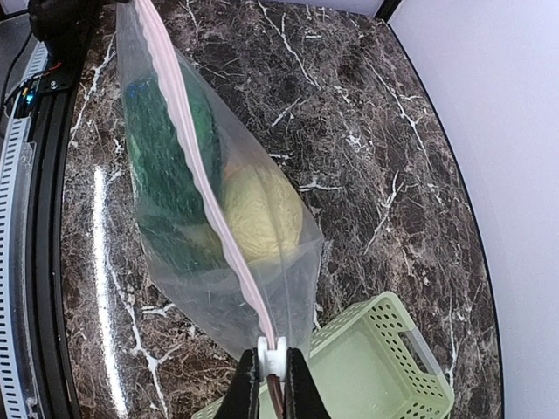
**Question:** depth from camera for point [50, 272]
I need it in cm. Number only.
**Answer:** 31.4

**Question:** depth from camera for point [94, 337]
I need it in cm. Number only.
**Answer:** 30.5

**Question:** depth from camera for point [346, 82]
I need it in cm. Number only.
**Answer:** 53.0

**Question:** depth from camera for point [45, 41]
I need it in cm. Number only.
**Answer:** 34.4

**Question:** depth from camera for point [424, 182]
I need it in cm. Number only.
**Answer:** 49.4

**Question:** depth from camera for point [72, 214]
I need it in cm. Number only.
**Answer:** 34.4

